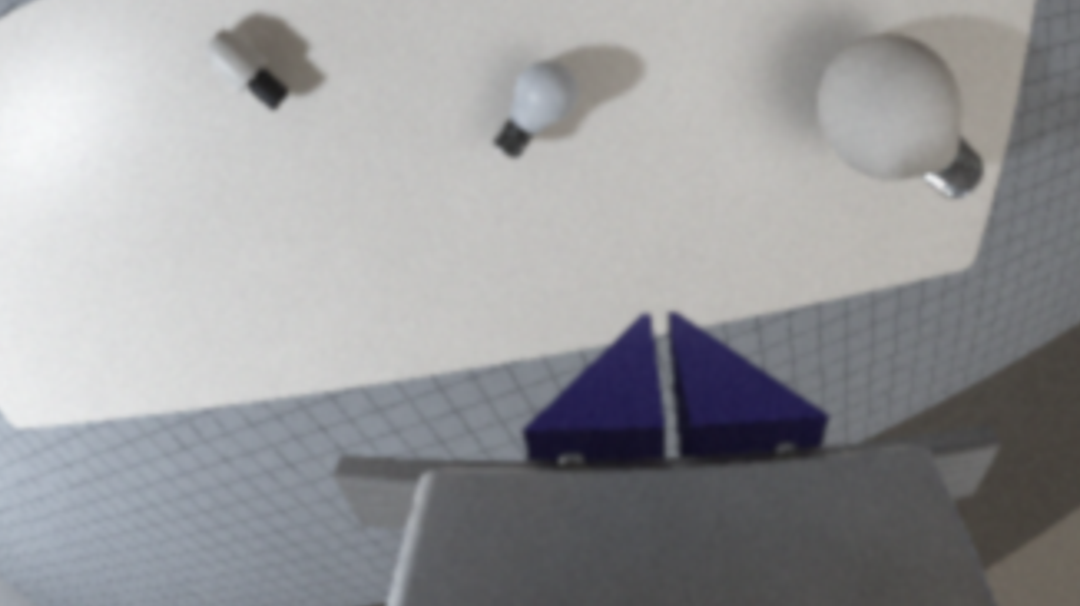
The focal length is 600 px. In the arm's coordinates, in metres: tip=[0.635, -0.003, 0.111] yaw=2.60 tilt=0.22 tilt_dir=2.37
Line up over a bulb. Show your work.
Bulb: at (538, 104)
Spot straight below the gripper: (583, 154)
Error right in the picture ~ -0.016 m
Error up in the picture ~ 0.029 m
Picture right, in the arm's axes = (cos(yaw), sin(yaw)) = (cos(2.60), sin(2.60)) = (-0.857, 0.516)
Picture up, in the arm's axes = (-sin(yaw), cos(yaw)) = (-0.516, -0.857)
Move = error right * picture right + error up * picture up = -0.016 * (-0.857, 0.516) + 0.029 * (-0.516, -0.857) = (-0.001, -0.033) m
Target = tip + move = (0.635, -0.003) + (-0.001, -0.033) = (0.634, -0.036) m
Distance to move = sqrt((-0.001)**2 + (-0.033)**2) = 0.033 m
Already lined up (within 0.02 m)? 0.033 >= 0.02, so no
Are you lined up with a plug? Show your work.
Plug: at (243, 67)
Spot straight below the gripper: (583, 154)
Error right in the picture ~ -0.113 m
Error up in the picture ~ 0.057 m
Picture right, in the arm's axes = (cos(yaw), sin(yaw)) = (cos(2.60), sin(2.60)) = (-0.857, 0.516)
Picture up, in the arm's axes = (-sin(yaw), cos(yaw)) = (-0.516, -0.857)
Move = error right * picture right + error up * picture up = -0.113 * (-0.857, 0.516) + 0.057 * (-0.516, -0.857) = (0.067, -0.107) m
Target = tip + move = (0.635, -0.003) + (0.067, -0.107) = (0.702, -0.110) m
Distance to move = sqrt(0.067**2 + (-0.107)**2) = 0.126 m
Lined up (within 0.02 m)? 0.126 >= 0.02, so no
